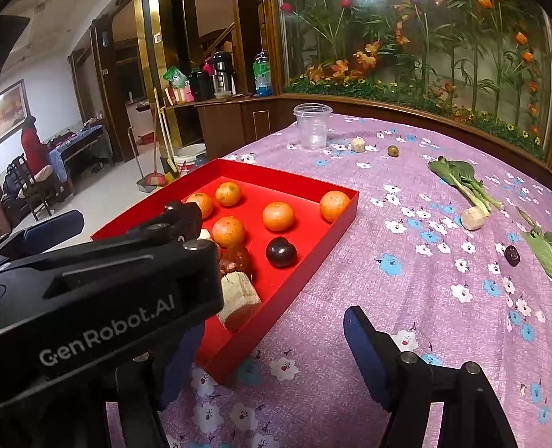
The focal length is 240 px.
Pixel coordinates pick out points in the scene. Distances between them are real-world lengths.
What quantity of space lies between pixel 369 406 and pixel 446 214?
0.273 meters

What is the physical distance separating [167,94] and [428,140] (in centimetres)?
194.2

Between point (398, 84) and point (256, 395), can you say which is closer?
point (256, 395)

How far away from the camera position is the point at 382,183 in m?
0.339

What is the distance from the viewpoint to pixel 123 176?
2.583 metres

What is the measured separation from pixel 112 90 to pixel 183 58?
1814 millimetres

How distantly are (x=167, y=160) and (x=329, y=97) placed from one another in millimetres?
1584

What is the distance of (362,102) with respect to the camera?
1.149m

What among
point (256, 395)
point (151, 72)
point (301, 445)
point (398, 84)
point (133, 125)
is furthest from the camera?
point (133, 125)

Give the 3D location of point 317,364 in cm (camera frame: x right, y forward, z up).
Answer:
(2.9, 14.2, -9.6)

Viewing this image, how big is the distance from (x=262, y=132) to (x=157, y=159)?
50.24 inches

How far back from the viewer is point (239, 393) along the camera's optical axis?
0.127 m

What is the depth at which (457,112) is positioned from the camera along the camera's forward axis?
3.015ft

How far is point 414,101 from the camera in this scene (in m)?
1.048

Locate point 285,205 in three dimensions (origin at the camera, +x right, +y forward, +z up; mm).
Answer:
(10, 254, 19)

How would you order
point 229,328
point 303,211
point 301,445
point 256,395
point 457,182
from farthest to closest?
point 457,182, point 303,211, point 229,328, point 256,395, point 301,445

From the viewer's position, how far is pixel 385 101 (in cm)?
113.1

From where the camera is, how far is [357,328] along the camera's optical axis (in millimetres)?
87

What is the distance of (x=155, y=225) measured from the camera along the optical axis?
74 mm

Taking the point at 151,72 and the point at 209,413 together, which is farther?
the point at 151,72

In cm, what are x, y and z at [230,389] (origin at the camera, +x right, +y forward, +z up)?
(-3.1, 13.0, -11.0)

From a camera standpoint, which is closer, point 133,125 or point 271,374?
point 271,374

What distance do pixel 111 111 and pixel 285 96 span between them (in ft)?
9.417
